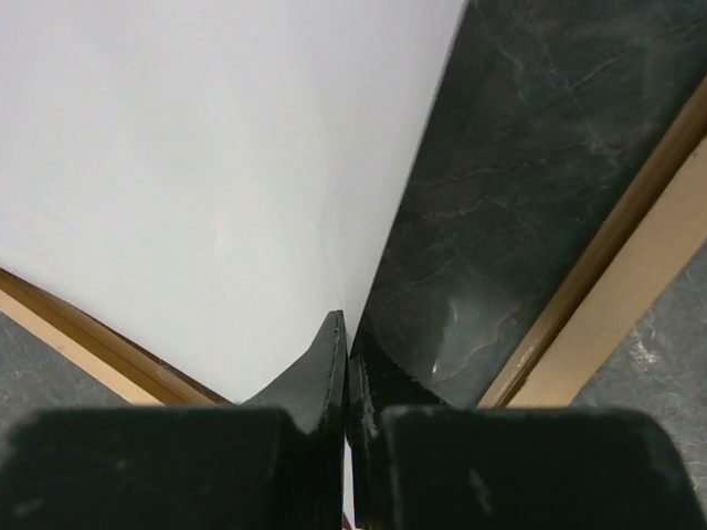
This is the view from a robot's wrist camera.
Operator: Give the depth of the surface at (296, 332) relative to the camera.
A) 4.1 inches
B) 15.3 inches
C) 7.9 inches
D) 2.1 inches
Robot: C
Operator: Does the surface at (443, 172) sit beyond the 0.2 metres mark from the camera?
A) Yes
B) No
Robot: B
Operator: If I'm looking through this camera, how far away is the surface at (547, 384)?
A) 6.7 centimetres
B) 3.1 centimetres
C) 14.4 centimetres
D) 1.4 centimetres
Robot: C
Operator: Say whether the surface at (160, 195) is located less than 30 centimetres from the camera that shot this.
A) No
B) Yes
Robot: B
